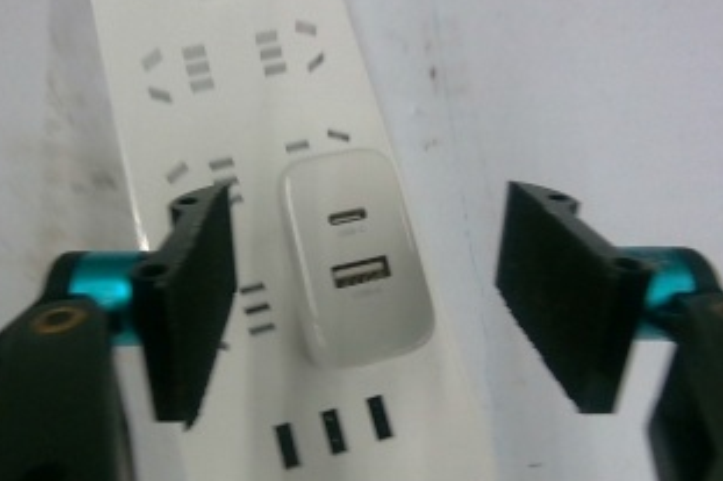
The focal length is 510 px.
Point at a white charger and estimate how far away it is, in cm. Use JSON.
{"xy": [366, 307], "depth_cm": 15.6}
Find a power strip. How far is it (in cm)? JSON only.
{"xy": [321, 447], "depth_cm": 14.6}
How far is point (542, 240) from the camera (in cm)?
9.7
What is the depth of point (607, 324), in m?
0.079
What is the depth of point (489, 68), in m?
0.215
